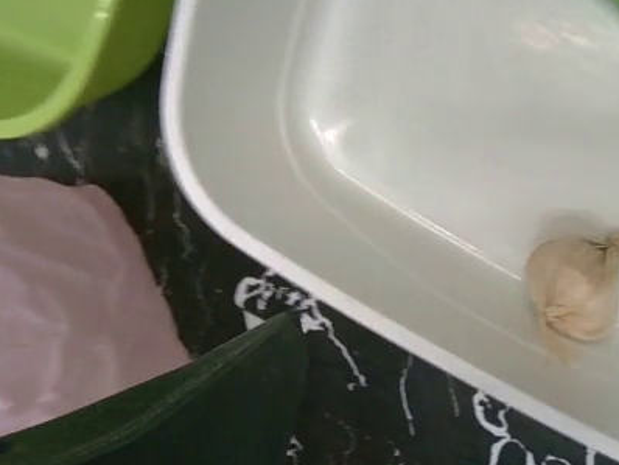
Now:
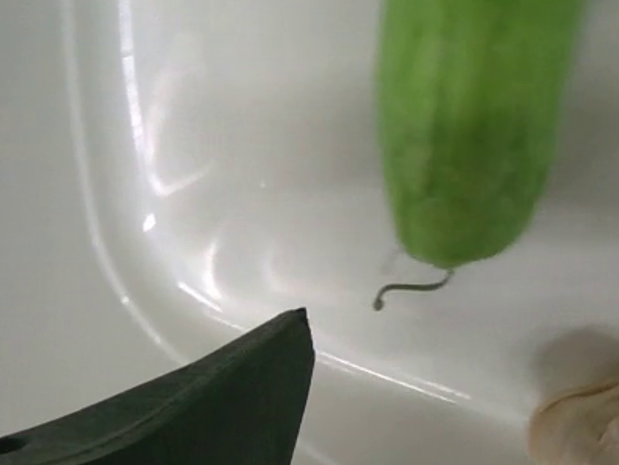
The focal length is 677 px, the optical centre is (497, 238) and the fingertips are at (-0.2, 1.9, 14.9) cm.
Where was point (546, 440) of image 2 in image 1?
[540, 257]
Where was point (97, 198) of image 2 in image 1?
[288, 76]
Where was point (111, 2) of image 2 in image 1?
out of view
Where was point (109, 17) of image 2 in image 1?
out of view
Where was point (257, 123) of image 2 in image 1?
[399, 53]
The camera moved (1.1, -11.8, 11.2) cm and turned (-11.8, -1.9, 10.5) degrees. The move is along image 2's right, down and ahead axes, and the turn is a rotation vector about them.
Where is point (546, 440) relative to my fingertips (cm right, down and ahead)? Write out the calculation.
Match in image 1: (540, 257)
Lens distortion: small
With the camera's turn undone = (540, 257) rotated by (11.8, 1.9, -10.5) degrees = (553, 106)
Parallax in y = 106 − 440 = -334 px
Pixels from centre = 106 − 238 = -132 px
Depth = (focal length × move down − pixels from centre × move ahead) / parallax = (677 × (-11.8) − (-132) × 11.2) / (-334) = (-7988.6 − (-1478.4)) / (-334) = -6510.2 / (-334) = 19.5 cm
Right of the camera = (x − centre x) × depth / focal length = (546 − 497) × 19.5 / 677 = 1.4 cm
Down from the camera = (y − centre y) × depth / focal length = (440 − 238) × 19.5 / 677 = 5.8 cm
From the fingertips = (right, down, depth) − fingertips = (1.4, 5.8, 19.5) − (-0.2, 1.9, 14.9) = (1.6, 3.9, 4.6) cm
Is that point where the fingertips would close? no
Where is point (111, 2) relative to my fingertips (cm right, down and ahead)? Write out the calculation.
Match in image 1: out of view, so can't triangulate
Estimated depth ≈ 18.2 cm
Right of the camera = (x − centre x) × depth / focal length = (111 − 497) × 18.2 / 677 = -10.4 cm
Down from the camera = (y − centre y) × depth / focal length = (2 − 238) × 18.2 / 677 = -6.3 cm
From the fingertips = (right, down, depth) − fingertips = (-10.4, -6.3, 18.2) − (-0.2, 1.9, 14.9) = (-10.2, -8.2, 3.3) cm
Is that point where the fingertips would close? no
